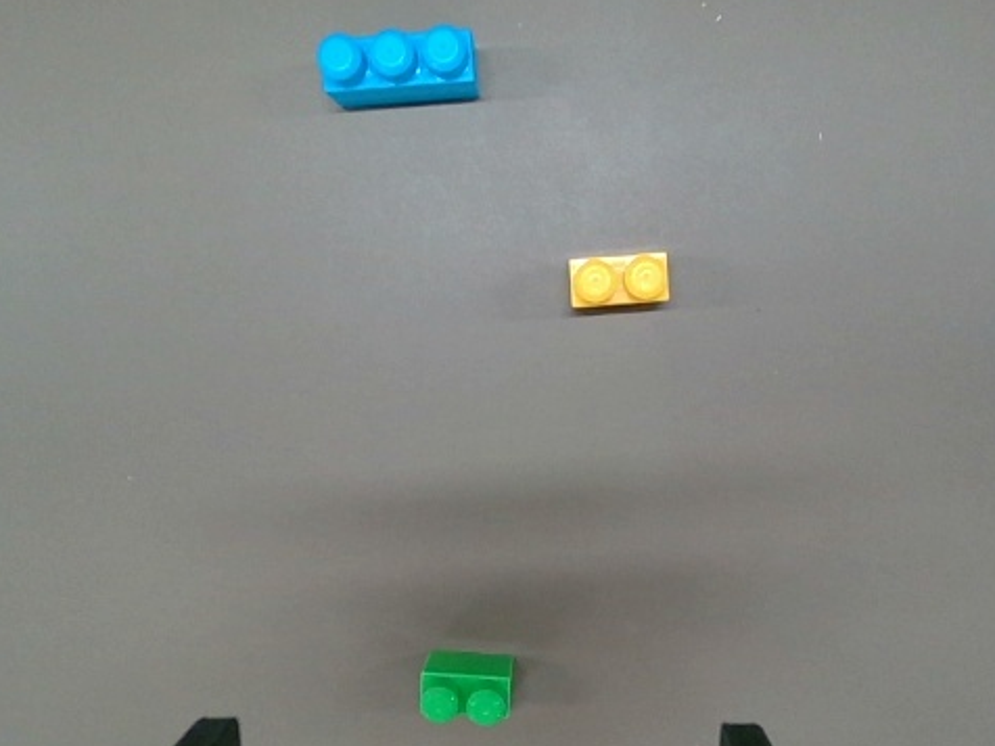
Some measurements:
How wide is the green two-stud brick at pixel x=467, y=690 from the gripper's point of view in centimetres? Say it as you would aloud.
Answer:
Five centimetres
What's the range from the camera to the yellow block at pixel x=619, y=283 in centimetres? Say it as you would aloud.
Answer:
Fifty-two centimetres
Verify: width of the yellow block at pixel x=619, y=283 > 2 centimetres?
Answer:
Yes
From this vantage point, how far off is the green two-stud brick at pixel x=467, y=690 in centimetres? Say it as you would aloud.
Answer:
Fifty-seven centimetres
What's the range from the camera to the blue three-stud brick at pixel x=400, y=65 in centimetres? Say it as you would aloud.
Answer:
Forty-nine centimetres
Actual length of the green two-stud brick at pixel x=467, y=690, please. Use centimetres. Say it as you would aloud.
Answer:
Seven centimetres
